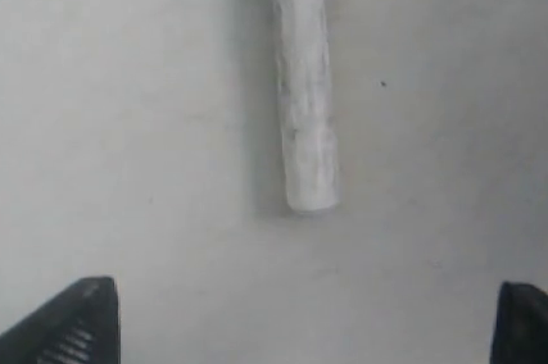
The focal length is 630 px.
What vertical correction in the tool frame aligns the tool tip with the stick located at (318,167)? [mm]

Move 12 millimeters up.

